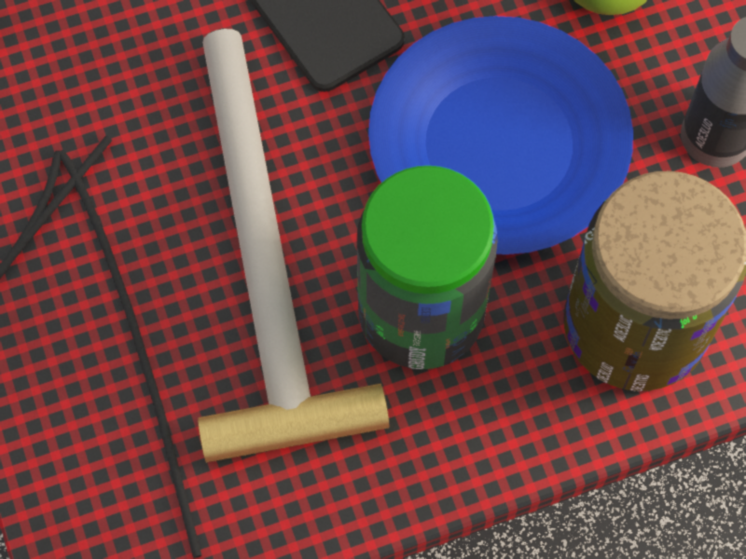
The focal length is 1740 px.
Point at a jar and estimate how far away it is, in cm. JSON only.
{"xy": [424, 265], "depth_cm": 93.0}
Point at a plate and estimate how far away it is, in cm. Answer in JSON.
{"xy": [508, 124], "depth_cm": 111.0}
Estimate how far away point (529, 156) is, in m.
1.102
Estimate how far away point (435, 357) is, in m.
1.030
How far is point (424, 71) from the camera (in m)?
1.113
